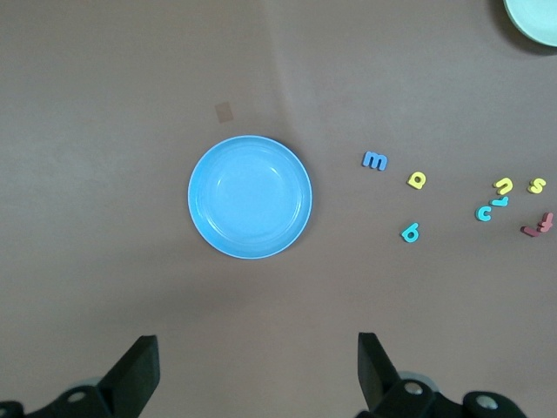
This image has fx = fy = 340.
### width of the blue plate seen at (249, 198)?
It measures about 19.9 cm.

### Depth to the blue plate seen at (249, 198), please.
It's about 55.8 cm away.

